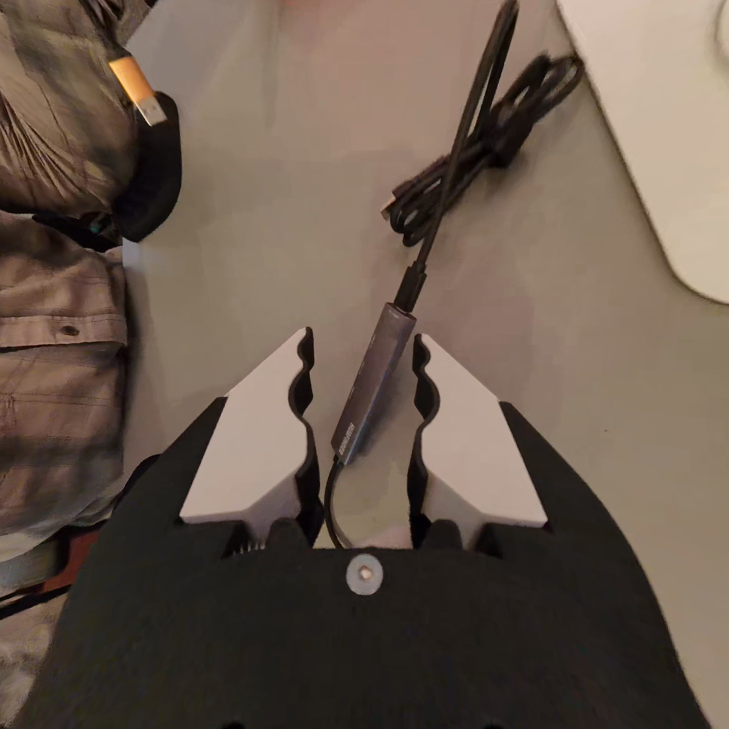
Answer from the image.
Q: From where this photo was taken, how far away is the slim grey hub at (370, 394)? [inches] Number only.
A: 6.9
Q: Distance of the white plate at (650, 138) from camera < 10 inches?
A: yep
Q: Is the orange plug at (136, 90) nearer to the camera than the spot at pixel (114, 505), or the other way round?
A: orange plug at (136, 90)
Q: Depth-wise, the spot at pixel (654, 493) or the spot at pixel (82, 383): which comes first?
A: spot at pixel (654, 493)
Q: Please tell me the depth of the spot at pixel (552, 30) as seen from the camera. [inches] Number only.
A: 7.1
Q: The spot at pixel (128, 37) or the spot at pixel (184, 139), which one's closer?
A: spot at pixel (184, 139)
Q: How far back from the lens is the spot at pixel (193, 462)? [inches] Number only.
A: 2.8
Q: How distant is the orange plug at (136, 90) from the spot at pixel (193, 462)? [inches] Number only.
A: 9.4
